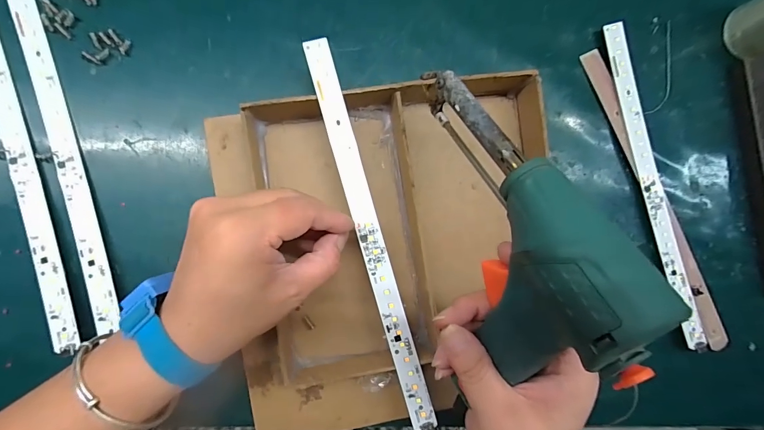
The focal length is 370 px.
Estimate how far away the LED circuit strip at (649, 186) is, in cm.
31.8
